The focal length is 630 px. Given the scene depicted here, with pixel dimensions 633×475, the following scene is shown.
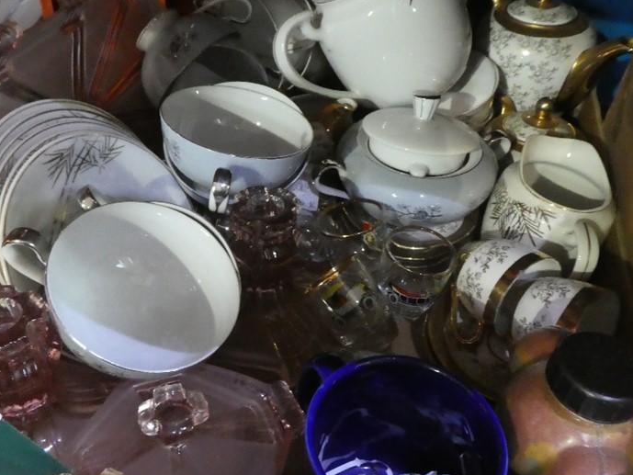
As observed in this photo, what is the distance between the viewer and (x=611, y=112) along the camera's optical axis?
78 centimetres

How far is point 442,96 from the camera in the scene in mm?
773

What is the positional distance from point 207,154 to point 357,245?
185 mm

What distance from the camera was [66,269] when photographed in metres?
0.56

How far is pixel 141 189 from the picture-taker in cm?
64

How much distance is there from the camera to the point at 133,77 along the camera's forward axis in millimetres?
783

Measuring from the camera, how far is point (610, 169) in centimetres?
73

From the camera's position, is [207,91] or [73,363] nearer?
[73,363]

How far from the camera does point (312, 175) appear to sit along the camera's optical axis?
70 cm

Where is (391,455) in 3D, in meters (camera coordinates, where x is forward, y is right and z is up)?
(0.53, 0.06, -0.18)

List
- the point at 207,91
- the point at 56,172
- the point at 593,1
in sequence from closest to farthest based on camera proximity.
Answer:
the point at 56,172 → the point at 207,91 → the point at 593,1

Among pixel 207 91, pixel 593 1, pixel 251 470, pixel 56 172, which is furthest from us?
pixel 593 1

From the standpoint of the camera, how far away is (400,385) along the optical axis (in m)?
0.50

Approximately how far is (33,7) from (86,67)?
17 centimetres

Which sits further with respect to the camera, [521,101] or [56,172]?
[521,101]

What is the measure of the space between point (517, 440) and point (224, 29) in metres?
0.54

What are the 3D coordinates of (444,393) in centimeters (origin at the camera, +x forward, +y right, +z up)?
(49, 10, -12)

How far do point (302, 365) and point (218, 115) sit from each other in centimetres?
31

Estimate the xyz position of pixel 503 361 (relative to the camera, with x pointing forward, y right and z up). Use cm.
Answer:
(62, 18, -12)

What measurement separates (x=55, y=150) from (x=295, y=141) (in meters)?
0.25

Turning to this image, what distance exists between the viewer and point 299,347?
24.1 inches

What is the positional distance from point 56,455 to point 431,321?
0.39 meters

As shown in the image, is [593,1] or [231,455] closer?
[231,455]
